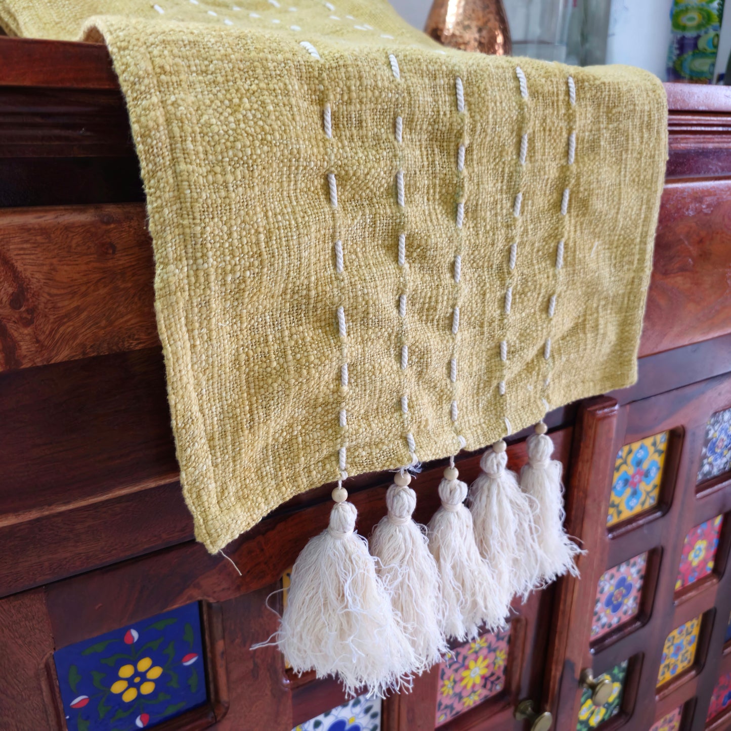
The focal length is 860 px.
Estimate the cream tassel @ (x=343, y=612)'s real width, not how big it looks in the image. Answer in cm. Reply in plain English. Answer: The cream tassel @ (x=343, y=612) is roughly 5.1 centimeters across.
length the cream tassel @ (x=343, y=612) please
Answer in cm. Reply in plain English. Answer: Physically, the cream tassel @ (x=343, y=612) is about 9.2 centimeters in length.
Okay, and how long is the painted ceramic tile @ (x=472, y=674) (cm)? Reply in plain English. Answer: The longest visible dimension of the painted ceramic tile @ (x=472, y=674) is 6.9 centimeters.
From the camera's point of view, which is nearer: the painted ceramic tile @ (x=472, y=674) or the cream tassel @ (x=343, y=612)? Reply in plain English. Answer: Checking the painted ceramic tile @ (x=472, y=674) against the cream tassel @ (x=343, y=612), the one with less depth is the cream tassel.
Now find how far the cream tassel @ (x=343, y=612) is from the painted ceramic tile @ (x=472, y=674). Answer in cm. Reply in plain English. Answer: As the crow flies, the painted ceramic tile @ (x=472, y=674) to the cream tassel @ (x=343, y=612) is 14.0 centimeters.
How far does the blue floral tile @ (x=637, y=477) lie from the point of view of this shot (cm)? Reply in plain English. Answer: The z-distance from the camera to the blue floral tile @ (x=637, y=477) is 51.4 centimeters.
